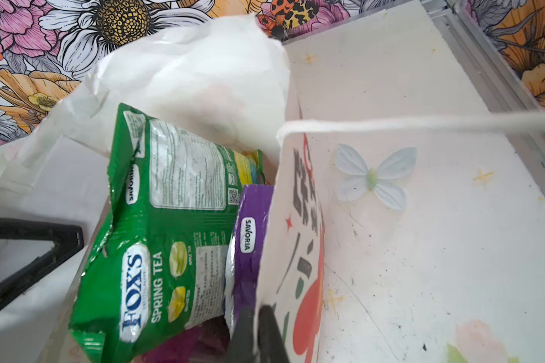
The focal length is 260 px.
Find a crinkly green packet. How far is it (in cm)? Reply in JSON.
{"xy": [153, 280], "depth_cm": 14.4}
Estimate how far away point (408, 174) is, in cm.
33.4
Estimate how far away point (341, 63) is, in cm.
43.6
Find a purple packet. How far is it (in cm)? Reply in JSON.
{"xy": [251, 222], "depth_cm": 16.9}
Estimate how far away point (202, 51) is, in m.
0.150
